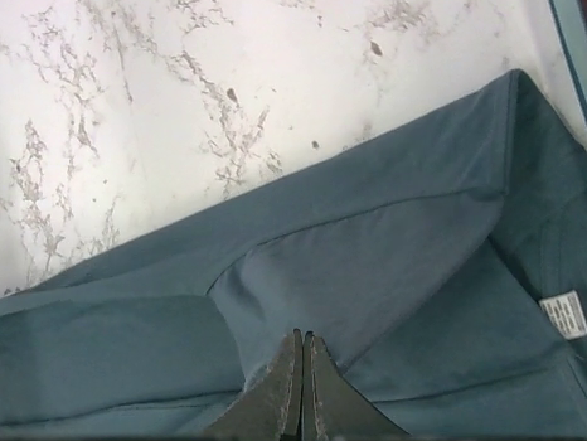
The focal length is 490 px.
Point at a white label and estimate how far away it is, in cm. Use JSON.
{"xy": [562, 308], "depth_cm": 29.3}
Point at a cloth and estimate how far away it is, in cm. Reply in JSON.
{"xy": [417, 247], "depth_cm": 32.2}
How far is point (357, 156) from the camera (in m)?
0.349
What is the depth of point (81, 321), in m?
0.497
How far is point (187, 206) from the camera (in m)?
0.435
